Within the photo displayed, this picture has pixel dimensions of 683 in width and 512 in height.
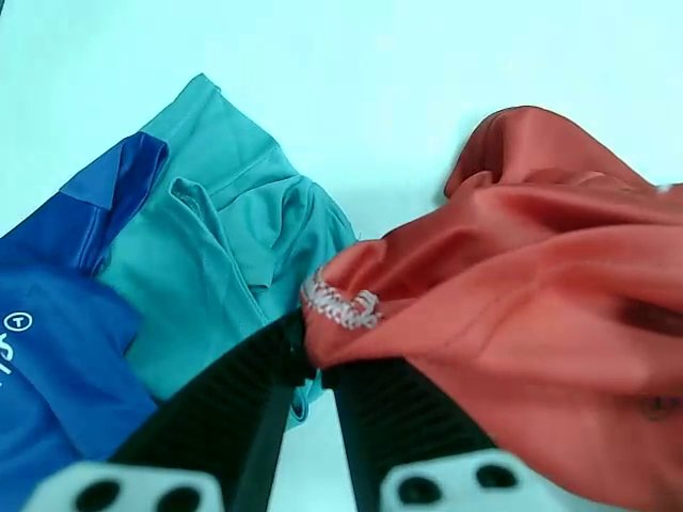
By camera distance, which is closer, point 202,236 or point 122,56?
point 202,236

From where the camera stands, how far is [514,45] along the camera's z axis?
0.273 metres

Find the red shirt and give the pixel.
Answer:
(534, 299)

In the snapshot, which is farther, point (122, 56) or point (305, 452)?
point (122, 56)

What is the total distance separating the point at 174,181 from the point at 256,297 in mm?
75

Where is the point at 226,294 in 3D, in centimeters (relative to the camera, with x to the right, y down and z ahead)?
(-5.2, 2.3, 24.4)

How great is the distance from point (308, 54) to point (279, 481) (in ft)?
0.799

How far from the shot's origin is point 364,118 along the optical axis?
0.283 meters

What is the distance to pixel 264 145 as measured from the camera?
286mm

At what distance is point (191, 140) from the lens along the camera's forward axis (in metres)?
0.295

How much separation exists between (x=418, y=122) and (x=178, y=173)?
144 millimetres

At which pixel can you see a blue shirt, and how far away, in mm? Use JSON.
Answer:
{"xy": [53, 352], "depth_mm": 228}

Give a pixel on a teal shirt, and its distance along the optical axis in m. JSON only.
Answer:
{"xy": [224, 267], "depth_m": 0.245}

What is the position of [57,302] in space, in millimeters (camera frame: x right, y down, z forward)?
(-134, 26, 239)

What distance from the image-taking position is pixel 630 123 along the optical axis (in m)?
0.250

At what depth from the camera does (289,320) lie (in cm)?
12.7

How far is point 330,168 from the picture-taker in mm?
281

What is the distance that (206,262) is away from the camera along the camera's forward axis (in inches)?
9.80

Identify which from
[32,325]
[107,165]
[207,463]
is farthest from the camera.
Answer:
[107,165]

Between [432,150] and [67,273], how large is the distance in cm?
20.8
